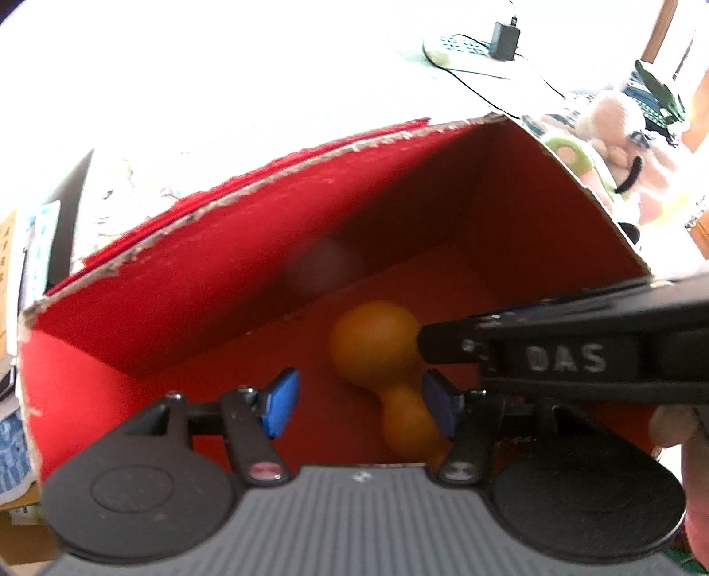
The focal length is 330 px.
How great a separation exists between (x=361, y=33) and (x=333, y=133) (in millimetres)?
304

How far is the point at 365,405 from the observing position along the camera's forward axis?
8.38 inches

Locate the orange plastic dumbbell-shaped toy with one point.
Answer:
(390,377)

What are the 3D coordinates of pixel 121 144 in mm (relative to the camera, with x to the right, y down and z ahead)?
(-383, -236, 370)

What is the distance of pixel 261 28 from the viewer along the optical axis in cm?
38.2

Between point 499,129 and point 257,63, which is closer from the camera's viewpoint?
point 499,129

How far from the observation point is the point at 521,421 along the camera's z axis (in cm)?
8.6

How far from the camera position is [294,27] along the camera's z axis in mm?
406

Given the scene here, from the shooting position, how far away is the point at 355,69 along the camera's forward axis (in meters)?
0.44

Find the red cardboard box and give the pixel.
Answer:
(222, 266)

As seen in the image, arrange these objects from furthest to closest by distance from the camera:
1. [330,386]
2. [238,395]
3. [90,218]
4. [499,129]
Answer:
1. [90,218]
2. [330,386]
3. [499,129]
4. [238,395]

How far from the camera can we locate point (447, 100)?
405 mm

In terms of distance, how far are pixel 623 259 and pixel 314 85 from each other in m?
0.46

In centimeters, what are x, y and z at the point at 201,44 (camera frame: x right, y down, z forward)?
(-25.8, -39.3, 35.7)

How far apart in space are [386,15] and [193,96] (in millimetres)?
373

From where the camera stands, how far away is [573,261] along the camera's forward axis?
17.2 centimetres

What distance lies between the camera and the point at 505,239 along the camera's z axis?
0.22 m

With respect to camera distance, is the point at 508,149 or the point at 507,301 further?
the point at 507,301

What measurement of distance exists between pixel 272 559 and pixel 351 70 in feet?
1.87
